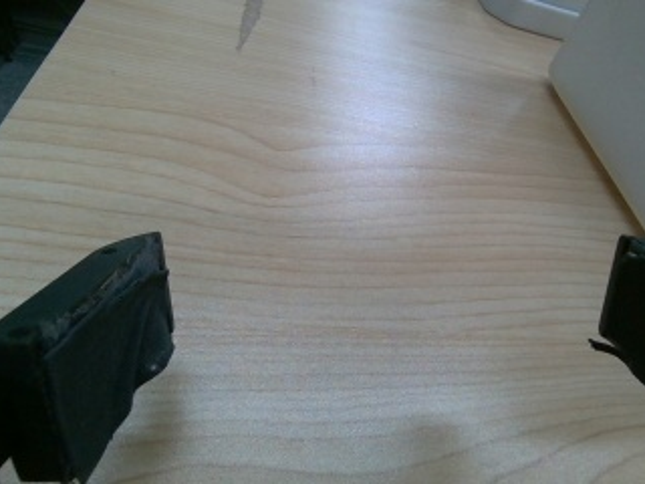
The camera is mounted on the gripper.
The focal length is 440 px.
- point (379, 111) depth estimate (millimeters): 197
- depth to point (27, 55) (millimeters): 1211
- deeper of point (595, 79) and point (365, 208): point (595, 79)
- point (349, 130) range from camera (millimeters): 184
